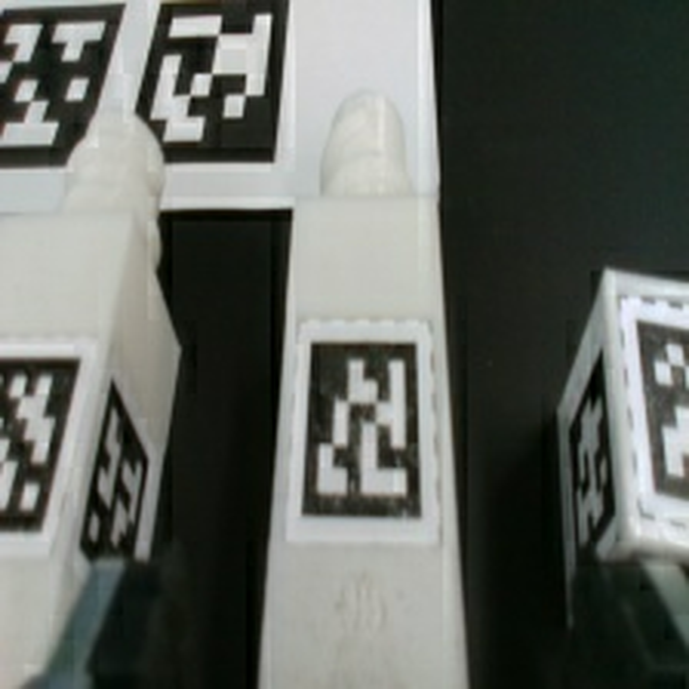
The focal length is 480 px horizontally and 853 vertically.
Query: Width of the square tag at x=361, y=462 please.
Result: 0.9in.
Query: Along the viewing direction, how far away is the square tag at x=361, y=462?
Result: 3.1in.
